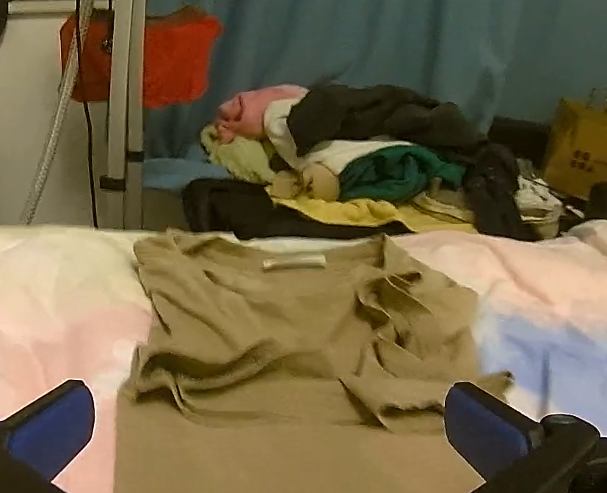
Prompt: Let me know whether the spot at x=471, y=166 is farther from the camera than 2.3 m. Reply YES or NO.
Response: NO.

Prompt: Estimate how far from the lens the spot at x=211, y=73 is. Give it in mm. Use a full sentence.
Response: From where the picture was taken, the spot at x=211, y=73 is about 1445 mm away.

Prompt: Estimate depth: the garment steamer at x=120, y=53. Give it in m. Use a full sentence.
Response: The estimated depth of the garment steamer at x=120, y=53 from the camera is 0.881 m.

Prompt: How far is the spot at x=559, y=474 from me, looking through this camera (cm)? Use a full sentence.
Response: In camera coordinates, the spot at x=559, y=474 has a depth of 7.4 cm.

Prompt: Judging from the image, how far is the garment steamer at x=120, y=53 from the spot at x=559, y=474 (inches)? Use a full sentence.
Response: A straight line from the garment steamer at x=120, y=53 to the spot at x=559, y=474 would be 37.9 in long.

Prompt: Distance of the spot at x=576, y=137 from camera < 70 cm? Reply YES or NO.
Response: NO.

